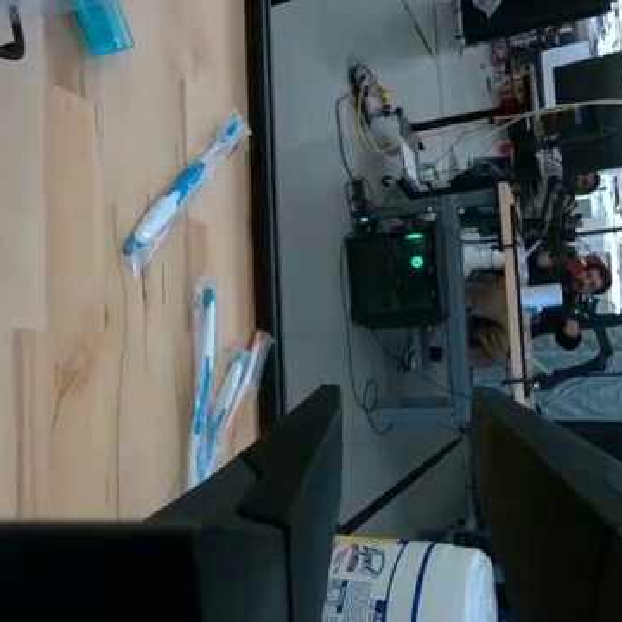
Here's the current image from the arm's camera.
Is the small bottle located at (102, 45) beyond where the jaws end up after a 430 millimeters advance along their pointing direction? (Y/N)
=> N
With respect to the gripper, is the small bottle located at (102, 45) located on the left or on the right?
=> left
